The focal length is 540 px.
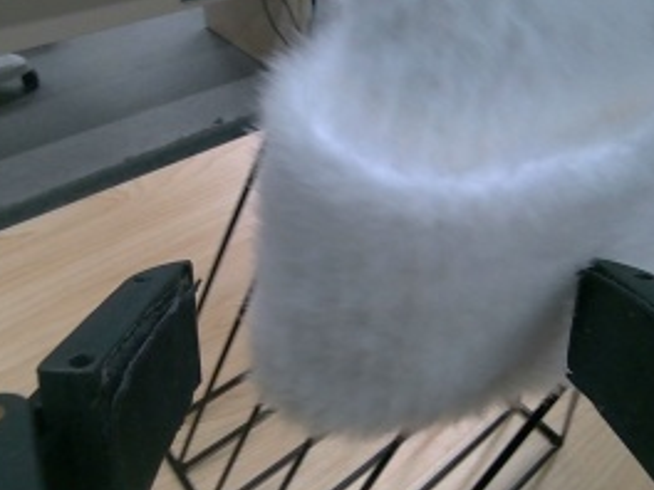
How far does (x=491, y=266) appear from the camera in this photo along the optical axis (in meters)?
0.106

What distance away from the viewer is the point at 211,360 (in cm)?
35.7

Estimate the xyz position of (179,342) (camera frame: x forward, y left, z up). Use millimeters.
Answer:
(90, 25, -17)

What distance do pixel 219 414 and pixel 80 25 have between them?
129.2cm

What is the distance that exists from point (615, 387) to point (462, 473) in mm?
251

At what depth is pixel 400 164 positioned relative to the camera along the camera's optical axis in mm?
96

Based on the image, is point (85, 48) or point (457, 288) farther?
point (85, 48)

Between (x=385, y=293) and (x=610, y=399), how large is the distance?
0.043 metres

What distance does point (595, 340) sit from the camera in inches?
3.61

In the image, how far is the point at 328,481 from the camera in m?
0.303

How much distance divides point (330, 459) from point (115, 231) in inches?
10.08

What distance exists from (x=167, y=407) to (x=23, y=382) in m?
0.310

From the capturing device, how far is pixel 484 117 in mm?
98

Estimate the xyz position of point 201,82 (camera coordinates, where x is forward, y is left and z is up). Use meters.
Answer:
(1.806, 0.415, 0.538)

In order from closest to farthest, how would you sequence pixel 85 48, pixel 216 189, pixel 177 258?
1. pixel 177 258
2. pixel 216 189
3. pixel 85 48

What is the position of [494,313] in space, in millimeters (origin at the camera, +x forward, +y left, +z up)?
(115, -36, -15)

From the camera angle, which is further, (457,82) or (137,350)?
(457,82)

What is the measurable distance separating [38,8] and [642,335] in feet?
4.794

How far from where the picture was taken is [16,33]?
4.046 ft

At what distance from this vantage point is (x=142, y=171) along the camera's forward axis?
145.6 centimetres

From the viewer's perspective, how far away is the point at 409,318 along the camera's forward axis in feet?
0.360

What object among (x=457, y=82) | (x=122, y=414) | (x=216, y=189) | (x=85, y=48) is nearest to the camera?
(x=122, y=414)
